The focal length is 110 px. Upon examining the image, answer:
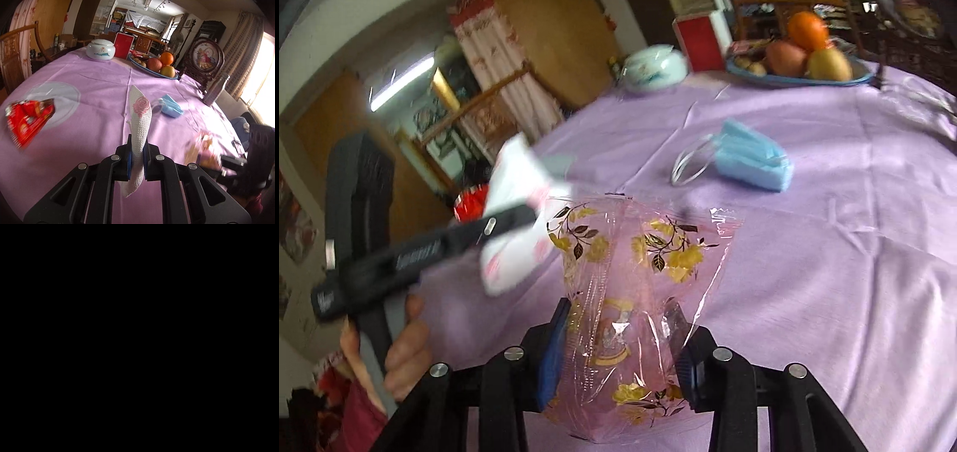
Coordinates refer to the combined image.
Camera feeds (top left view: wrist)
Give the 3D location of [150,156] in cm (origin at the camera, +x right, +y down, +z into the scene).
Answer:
(1.1, 3.7, 8.0)

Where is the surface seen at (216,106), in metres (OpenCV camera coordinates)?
(0.507, -0.026, 0.546)

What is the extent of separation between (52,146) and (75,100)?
4.54 inches

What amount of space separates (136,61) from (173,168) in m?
0.52

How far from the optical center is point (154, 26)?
3693 millimetres

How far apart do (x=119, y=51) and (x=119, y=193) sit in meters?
0.59

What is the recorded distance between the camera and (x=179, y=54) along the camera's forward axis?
2151 millimetres

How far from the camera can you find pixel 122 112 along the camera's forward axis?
0.761 feet

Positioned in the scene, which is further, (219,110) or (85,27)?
(85,27)

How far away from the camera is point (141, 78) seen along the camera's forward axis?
39.7 centimetres

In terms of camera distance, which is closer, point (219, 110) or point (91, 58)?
point (91, 58)

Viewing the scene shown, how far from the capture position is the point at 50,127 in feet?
0.45

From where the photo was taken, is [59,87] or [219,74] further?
[219,74]

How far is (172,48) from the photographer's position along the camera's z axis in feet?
8.16

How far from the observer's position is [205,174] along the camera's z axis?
52 millimetres

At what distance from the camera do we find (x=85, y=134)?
0.16 metres

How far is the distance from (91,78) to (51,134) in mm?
203
